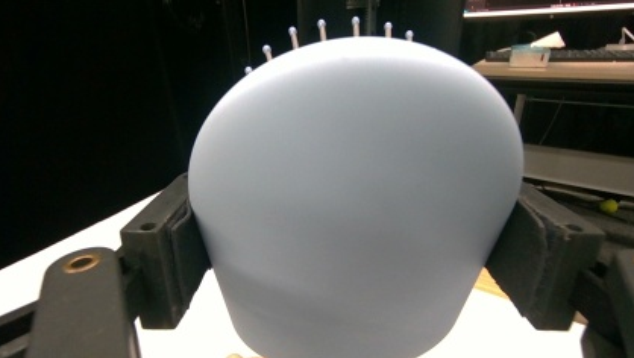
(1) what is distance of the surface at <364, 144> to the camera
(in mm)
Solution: 66mm
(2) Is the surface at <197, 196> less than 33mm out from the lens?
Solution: no
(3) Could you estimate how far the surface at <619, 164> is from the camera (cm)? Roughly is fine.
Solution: 123cm
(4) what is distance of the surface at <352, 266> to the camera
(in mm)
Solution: 78mm
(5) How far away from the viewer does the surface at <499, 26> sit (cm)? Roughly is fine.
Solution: 142cm
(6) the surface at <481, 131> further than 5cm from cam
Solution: yes
